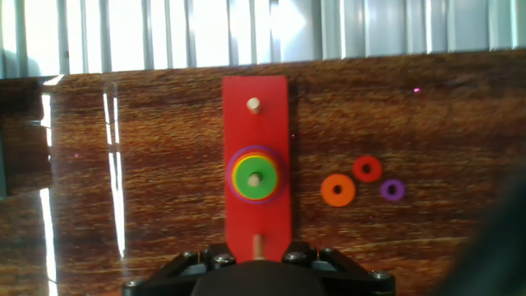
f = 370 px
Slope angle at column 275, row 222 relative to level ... 1 degree
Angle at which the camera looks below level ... 89 degrees
